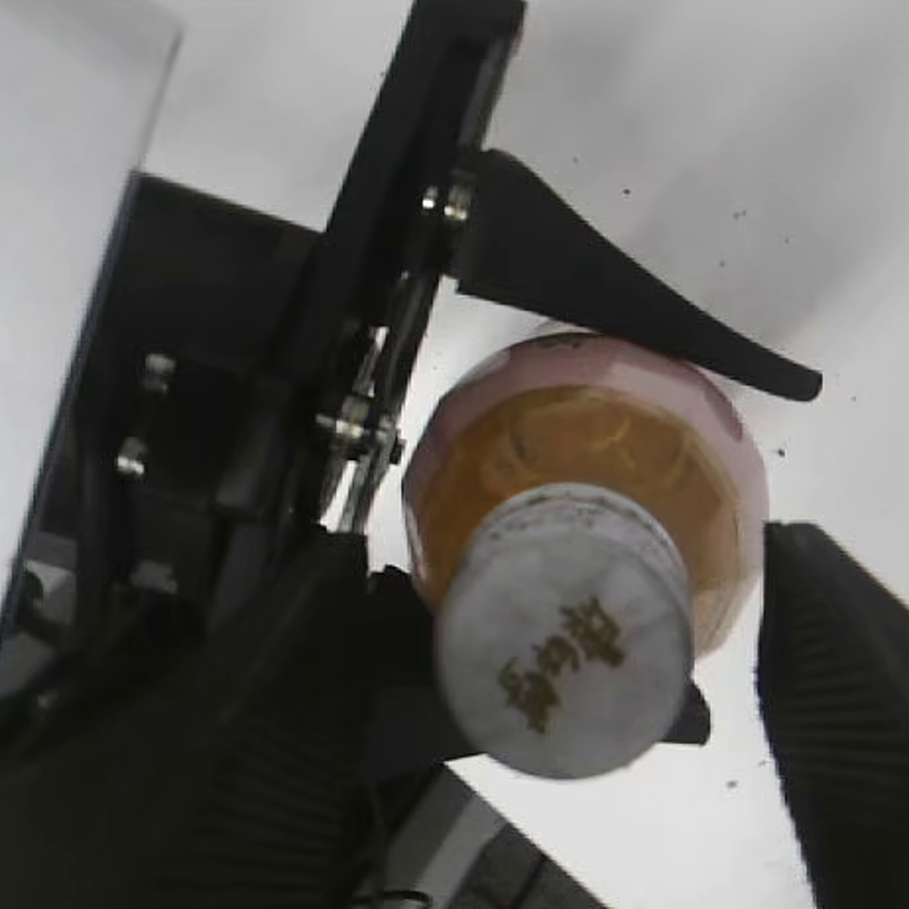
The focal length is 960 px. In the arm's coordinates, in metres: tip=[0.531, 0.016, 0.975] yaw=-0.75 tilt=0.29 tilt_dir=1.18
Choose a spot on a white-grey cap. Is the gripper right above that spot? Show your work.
White-grey cap: pixel (563, 632)
Going straight down, the gripper lands at: (568, 601)
Offset right in the picture ~ 0.001 m
Offset up in the picture ~ 0.002 m
Picture right, in the arm's axes = (cos(yaw), sin(yaw)) = (cos(-0.75), sin(-0.75)) = (0.732, -0.682)
Picture up, in the arm's axes = (-sin(yaw), cos(yaw)) = (0.682, 0.732)
Move = offset right * picture right + offset up * picture up = 0.001 * (0.732, -0.682) + 0.002 * (0.682, 0.732) = (0.002, 0.001) m
New position = tip + move = (0.531, 0.016) + (0.002, 0.001) = (0.533, 0.017) m
Length of the move = sqrt(0.002**2 + 0.001**2) = 0.002 m
Lined up (within 0.02 m)? 0.002 < 0.02, so yes
